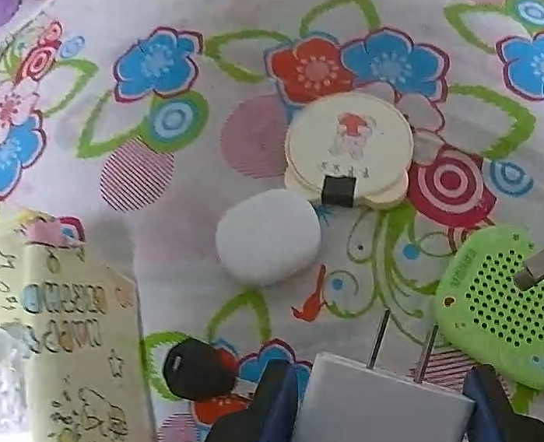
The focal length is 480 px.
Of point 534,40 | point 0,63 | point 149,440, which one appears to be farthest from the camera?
point 0,63

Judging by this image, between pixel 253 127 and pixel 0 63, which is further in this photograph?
pixel 0 63

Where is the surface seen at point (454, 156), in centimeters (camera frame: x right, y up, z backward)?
(10.6, 3.9, -26.5)

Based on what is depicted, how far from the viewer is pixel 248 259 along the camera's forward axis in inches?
9.61

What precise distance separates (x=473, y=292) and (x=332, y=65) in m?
0.179

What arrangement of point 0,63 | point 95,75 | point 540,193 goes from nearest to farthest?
point 540,193, point 95,75, point 0,63

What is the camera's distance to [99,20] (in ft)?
1.296

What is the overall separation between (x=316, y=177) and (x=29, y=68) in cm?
30.6

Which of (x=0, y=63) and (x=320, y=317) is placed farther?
(x=0, y=63)

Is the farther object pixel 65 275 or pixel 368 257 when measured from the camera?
pixel 368 257

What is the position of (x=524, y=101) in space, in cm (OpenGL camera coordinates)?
(16.0, 8.1, -27.3)

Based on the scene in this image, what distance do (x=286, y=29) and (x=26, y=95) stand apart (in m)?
0.230

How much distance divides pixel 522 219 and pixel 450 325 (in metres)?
0.078

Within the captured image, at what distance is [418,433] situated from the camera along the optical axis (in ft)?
0.320

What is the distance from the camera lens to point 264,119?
0.302m

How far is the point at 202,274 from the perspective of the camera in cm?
26.3

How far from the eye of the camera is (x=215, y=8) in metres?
0.366

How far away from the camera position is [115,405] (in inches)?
7.67

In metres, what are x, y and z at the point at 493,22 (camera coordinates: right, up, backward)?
(0.159, 0.153, -0.309)

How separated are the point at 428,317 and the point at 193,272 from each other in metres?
0.129

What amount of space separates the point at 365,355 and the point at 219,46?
245 mm

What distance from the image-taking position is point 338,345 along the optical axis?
231mm

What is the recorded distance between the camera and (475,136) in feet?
0.879
